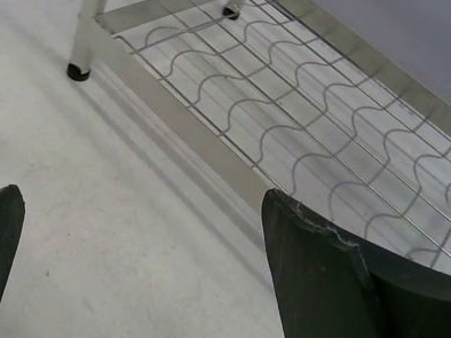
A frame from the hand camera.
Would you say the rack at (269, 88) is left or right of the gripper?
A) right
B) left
A) right
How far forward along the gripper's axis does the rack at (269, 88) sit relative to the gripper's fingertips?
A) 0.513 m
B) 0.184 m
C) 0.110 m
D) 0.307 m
D) 0.307 m
